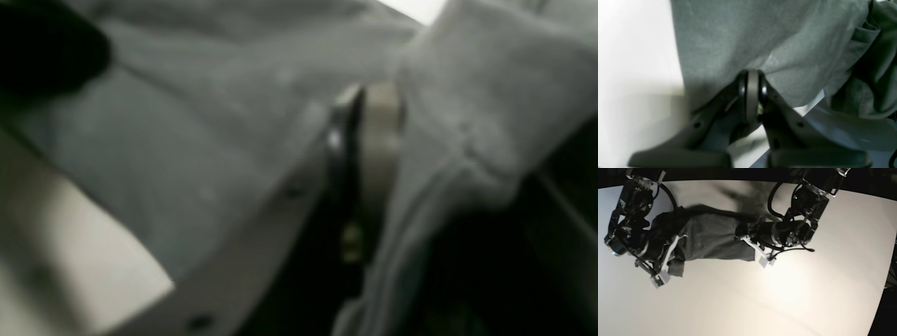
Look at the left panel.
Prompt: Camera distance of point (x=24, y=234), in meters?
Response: 0.283

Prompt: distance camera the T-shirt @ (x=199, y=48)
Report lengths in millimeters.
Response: 221

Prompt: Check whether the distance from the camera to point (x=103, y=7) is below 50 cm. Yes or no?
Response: Yes

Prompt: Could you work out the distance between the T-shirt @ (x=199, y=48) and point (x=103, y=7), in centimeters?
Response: 4.3

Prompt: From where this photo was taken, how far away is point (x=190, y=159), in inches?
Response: 9.3

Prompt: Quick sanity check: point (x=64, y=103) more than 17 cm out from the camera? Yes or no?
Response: Yes

